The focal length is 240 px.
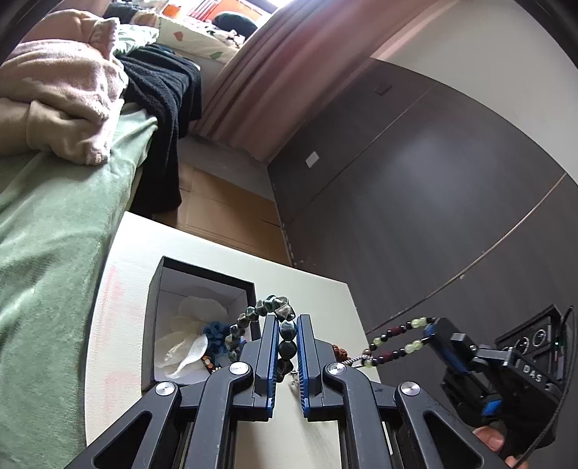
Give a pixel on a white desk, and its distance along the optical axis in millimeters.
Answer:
[323,300], 418 millimeters

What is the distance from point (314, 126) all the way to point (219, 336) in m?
1.551

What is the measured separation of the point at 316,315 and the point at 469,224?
0.610m

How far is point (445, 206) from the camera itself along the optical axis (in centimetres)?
70.0

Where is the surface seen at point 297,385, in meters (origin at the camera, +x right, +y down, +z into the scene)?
(0.011, 0.191, 0.261)

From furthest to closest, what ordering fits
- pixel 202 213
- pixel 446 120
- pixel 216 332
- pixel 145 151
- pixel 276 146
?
1. pixel 276 146
2. pixel 202 213
3. pixel 446 120
4. pixel 145 151
5. pixel 216 332

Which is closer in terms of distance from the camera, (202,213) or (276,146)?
(202,213)

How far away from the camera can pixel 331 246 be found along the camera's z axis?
1.060m

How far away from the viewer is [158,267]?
19.8 cm

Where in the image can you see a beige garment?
(57, 93)

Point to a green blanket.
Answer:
(38, 238)

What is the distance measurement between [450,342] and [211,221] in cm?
104.0

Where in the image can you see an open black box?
(159, 300)

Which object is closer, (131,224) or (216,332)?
(216,332)

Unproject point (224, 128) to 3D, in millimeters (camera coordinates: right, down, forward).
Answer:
(-417, -708, 1436)

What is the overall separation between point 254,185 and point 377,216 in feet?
2.860

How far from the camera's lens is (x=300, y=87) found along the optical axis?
1339mm

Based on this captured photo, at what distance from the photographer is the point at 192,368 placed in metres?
0.191

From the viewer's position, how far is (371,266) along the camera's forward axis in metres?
0.863

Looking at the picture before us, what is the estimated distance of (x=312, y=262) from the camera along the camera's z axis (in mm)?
1121

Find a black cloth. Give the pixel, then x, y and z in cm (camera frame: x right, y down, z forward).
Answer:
(163, 102), at (-31.5, -35.0, 48.9)

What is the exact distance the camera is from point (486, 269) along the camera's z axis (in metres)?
0.529
